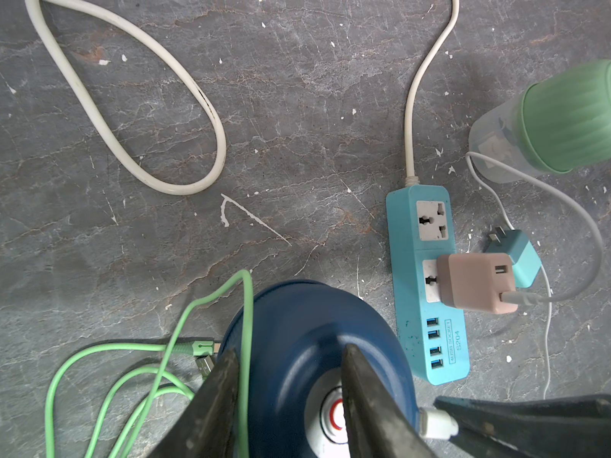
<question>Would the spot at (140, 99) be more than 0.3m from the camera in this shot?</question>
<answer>no</answer>
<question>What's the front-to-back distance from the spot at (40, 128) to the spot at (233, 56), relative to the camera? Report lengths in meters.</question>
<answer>around 0.055m</answer>
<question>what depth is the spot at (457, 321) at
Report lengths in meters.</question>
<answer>around 0.234m</answer>
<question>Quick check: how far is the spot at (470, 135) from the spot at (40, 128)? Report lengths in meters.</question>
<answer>around 0.403m</answer>
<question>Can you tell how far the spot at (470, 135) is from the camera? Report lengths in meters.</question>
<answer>around 0.312m</answer>
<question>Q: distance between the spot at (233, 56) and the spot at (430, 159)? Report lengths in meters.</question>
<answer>around 0.221m</answer>
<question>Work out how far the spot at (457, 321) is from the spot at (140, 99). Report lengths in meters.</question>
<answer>around 0.308m</answer>
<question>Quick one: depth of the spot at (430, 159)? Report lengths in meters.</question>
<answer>around 0.284m</answer>
